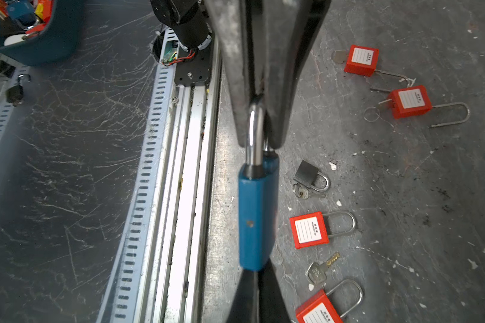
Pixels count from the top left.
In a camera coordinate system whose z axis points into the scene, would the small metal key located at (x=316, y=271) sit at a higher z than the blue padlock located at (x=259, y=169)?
yes
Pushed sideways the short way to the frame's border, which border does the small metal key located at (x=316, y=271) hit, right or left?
right
